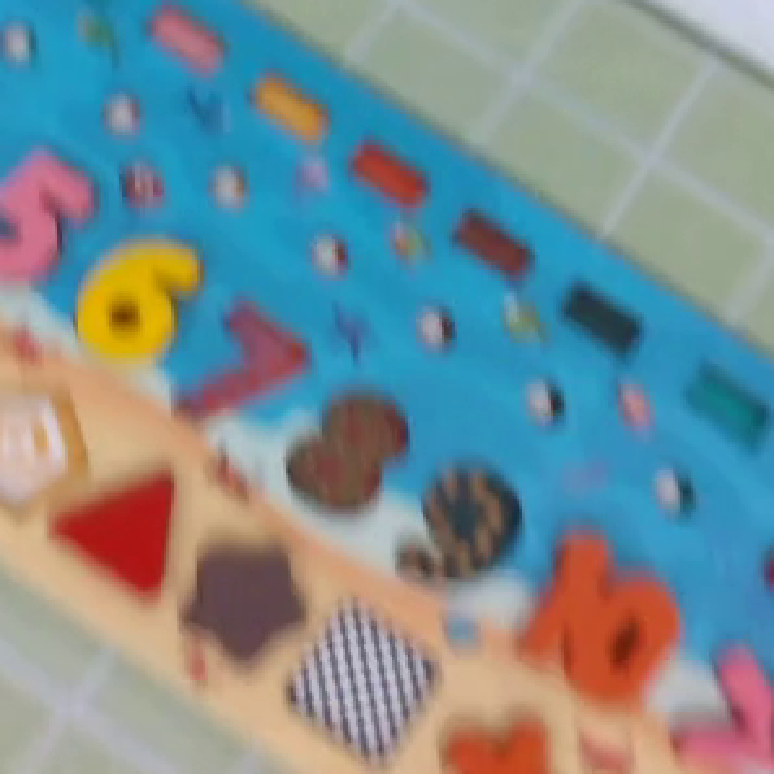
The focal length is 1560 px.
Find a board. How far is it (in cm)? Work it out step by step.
Position in the image: (237, 240)
Edge pixels: (6, 561), (340, 69)
Apparent size = sqrt((340 - 6)**2 + (561 - 69)**2) = 595 px
True size ~ 18.4 cm
Depth = focal length * true size / apparent size = 1560 * 18.4 / 595 = 48.2 cm
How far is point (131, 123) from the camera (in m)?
0.478
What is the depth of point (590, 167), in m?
0.517
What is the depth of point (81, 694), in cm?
43.5
